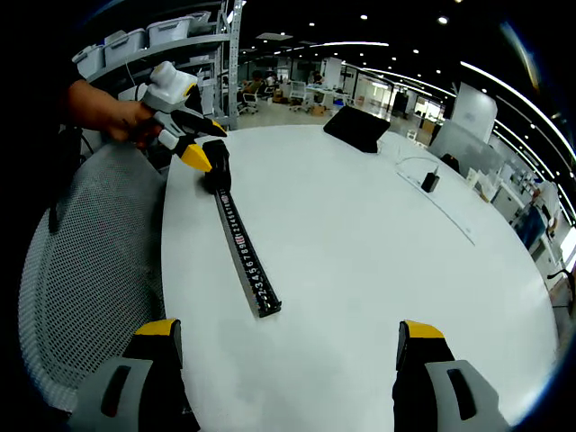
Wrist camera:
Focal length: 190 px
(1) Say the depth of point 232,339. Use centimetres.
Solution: 16.4 centimetres
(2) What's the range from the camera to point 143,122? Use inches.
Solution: 7.7 inches
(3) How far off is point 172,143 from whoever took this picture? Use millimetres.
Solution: 212 millimetres
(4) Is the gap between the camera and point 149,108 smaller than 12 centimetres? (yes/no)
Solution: no
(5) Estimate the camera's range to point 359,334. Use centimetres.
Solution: 17.7 centimetres
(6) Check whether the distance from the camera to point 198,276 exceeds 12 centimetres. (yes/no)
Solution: yes
